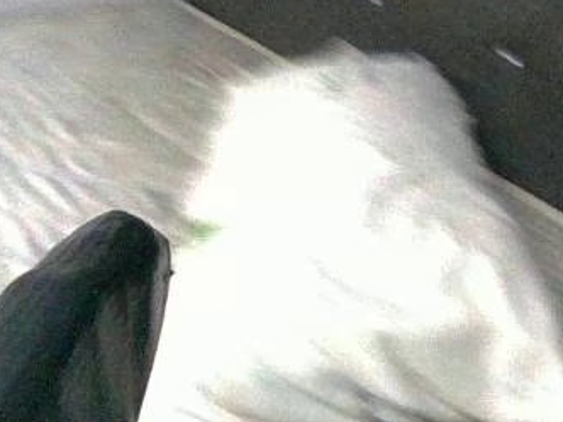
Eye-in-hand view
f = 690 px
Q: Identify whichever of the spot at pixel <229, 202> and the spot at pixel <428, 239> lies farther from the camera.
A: The spot at pixel <229, 202>.
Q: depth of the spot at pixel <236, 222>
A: ~0.592 m.
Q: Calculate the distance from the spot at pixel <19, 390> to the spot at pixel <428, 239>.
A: ~0.496 m.
